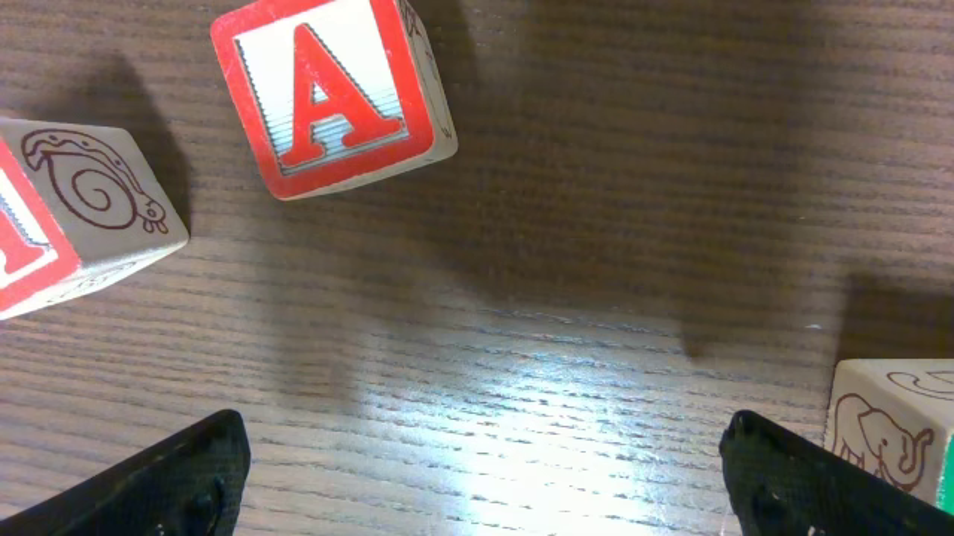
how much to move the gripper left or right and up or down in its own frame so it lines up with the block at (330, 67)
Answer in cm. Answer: 2.3 cm left, 6.7 cm up
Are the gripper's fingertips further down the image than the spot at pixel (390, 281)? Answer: yes
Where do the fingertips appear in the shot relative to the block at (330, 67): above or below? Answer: below
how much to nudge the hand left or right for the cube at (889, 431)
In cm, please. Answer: 7.9 cm right
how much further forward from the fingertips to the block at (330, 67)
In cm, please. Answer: 1.1 cm
